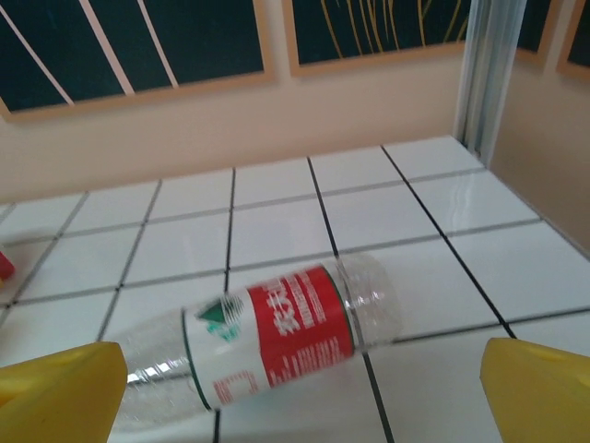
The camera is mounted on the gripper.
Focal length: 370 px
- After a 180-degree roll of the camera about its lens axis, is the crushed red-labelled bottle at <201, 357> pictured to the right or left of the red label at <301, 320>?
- Right
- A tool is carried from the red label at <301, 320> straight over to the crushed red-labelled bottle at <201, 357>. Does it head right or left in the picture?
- Left
